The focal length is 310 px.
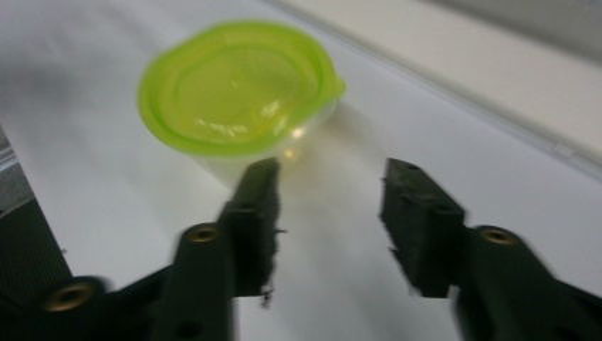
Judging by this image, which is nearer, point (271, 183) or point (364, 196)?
point (271, 183)

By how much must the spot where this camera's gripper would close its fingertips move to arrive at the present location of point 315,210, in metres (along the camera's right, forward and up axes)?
(0.001, 0.082, -0.019)

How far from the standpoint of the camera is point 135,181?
0.214m

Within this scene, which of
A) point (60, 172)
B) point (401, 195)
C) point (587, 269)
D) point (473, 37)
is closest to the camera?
point (401, 195)

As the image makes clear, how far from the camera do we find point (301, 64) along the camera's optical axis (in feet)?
0.592

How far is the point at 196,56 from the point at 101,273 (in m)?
0.141

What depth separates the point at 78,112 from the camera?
256mm

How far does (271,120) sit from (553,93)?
0.206 m

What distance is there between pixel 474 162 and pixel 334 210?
10.2cm

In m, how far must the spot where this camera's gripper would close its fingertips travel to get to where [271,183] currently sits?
0.027

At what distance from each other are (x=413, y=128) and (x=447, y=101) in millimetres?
36

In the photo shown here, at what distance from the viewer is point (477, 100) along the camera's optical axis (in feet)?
0.725

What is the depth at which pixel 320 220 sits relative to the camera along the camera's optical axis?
0.190 metres

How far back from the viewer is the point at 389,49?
260mm

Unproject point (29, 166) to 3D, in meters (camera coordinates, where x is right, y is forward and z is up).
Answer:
(-0.201, 0.226, 0.002)

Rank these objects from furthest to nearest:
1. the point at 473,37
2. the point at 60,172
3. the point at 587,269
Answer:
1. the point at 473,37
2. the point at 60,172
3. the point at 587,269

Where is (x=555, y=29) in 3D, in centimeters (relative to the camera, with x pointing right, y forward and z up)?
(21.7, 26.1, 12.0)

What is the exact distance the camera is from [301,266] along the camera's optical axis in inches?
6.89

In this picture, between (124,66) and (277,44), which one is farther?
(124,66)

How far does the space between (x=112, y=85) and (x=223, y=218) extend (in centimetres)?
26.2

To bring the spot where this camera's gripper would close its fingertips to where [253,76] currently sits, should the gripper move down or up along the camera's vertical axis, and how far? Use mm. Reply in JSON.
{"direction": "up", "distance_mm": 64}

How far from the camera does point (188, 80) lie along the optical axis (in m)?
0.183

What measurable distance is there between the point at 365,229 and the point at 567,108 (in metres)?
0.166

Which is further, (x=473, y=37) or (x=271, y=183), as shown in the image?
(x=473, y=37)

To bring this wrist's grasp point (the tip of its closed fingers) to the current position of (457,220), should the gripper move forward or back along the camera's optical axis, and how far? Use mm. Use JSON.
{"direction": "back", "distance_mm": 41}

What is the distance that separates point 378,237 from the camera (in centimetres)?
18.2

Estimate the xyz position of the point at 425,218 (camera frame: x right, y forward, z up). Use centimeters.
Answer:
(2.9, 7.2, -1.1)
